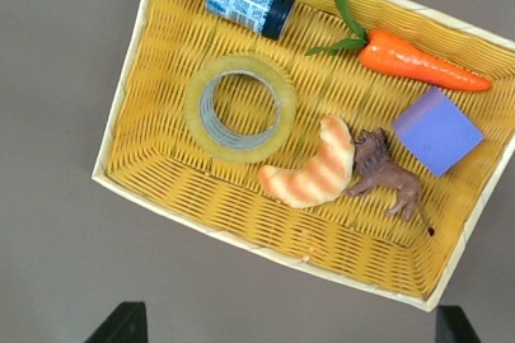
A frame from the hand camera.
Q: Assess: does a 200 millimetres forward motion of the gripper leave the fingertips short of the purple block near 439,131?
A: Yes.
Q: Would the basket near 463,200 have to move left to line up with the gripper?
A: Yes.
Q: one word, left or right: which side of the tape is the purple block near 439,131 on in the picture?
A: Right.
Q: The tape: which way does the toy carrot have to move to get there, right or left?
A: Left.
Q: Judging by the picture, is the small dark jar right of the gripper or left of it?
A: Left.
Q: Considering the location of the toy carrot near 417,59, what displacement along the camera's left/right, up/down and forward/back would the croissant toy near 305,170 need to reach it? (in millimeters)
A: Right 113 millimetres, up 114 millimetres and back 40 millimetres.
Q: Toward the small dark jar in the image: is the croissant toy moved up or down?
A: Up.
